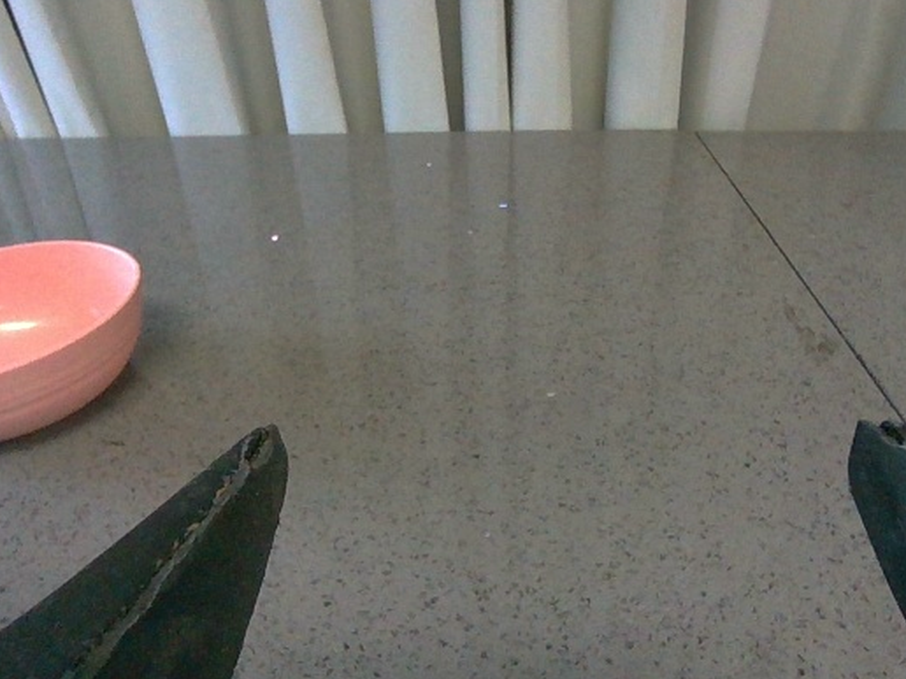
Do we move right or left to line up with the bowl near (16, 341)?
left
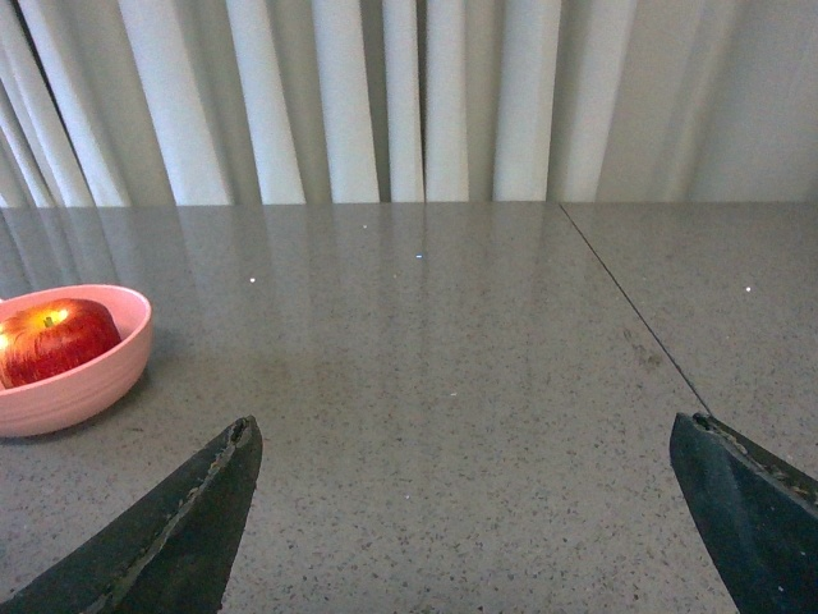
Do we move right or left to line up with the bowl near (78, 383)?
left
